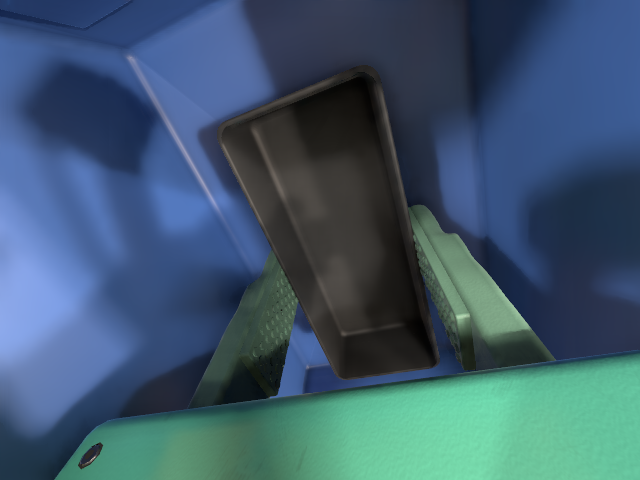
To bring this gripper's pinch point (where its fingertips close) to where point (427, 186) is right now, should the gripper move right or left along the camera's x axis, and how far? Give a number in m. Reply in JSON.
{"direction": "right", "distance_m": 0.039}

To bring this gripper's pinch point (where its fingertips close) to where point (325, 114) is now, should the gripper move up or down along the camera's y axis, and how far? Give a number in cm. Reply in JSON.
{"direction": "up", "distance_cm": 5.2}

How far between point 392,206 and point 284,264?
2.39 inches

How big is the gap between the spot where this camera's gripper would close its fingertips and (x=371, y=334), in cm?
7.2

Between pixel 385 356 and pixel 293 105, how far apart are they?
14.2cm

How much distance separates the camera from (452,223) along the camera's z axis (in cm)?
14.4

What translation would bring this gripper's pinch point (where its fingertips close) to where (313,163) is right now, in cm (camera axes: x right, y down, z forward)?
(-1.9, -3.4, -1.9)

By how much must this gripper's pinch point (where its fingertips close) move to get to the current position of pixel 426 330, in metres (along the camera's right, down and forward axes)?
(0.046, 0.055, 0.009)

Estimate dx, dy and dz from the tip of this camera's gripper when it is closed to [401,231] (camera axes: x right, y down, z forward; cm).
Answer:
(2.6, -0.2, -0.8)

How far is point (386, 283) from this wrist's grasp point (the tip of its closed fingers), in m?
0.039

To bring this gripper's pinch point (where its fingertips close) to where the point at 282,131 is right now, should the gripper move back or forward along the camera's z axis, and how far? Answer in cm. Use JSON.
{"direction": "back", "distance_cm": 2.5}

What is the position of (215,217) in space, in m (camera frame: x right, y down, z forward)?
(-0.059, -0.013, 0.150)

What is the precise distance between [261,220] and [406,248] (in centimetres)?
7.5

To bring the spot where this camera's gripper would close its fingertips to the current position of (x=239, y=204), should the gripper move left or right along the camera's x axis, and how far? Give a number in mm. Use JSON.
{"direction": "left", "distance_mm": 61}

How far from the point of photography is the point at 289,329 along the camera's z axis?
11.1 cm

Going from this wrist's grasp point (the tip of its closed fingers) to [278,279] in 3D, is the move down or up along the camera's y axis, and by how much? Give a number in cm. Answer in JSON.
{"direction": "down", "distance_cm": 1.9}

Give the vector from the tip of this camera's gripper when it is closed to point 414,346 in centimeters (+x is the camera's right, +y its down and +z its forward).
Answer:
(4.0, 6.5, 1.1)

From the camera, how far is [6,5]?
6.7cm

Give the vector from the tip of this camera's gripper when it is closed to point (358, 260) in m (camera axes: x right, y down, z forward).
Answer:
(0.006, 0.014, 0.006)

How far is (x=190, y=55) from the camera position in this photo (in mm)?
116
